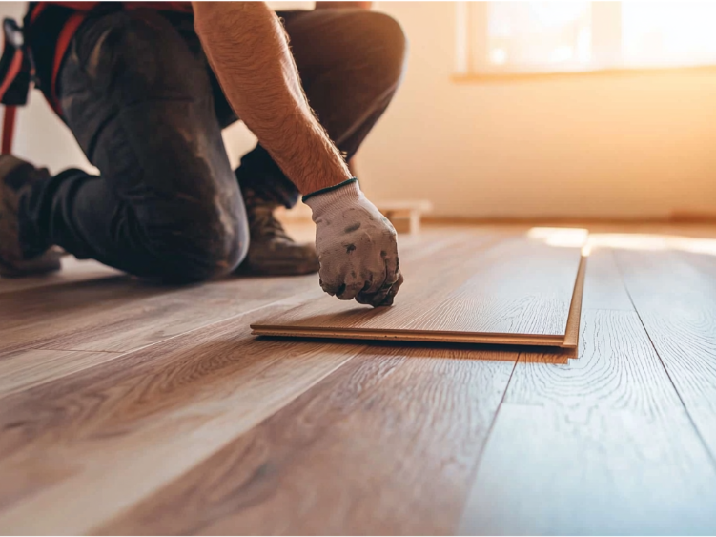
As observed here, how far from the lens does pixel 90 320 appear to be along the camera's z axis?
95 cm

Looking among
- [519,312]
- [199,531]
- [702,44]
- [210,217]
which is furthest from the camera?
[702,44]

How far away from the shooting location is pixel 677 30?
376 cm

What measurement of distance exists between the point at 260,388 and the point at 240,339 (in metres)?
0.23

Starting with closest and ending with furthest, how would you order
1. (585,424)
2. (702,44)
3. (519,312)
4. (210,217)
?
(585,424)
(519,312)
(210,217)
(702,44)

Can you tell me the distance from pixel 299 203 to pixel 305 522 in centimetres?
395

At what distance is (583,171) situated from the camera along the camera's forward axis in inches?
155

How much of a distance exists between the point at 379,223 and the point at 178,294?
1.79 ft

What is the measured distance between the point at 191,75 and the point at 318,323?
677mm

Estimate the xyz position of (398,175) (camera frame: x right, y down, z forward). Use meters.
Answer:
(0.27, -0.62, 4.31)

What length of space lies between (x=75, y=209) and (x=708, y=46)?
380cm

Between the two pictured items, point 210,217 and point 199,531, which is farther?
point 210,217

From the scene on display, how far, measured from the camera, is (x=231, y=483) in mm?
383

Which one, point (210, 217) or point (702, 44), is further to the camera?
point (702, 44)

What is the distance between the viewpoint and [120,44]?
1.20 metres

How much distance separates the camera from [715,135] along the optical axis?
370 cm

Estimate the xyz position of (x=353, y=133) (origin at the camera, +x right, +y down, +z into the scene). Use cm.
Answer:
(-1, -32, 153)

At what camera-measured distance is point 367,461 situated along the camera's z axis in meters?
0.41

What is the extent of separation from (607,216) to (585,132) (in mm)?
541

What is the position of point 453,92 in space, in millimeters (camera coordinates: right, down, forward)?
(615, -1130, 4108)

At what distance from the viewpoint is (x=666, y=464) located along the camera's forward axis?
38 centimetres

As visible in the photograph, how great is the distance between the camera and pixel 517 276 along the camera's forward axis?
4.01 ft

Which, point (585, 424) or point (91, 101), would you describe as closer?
point (585, 424)
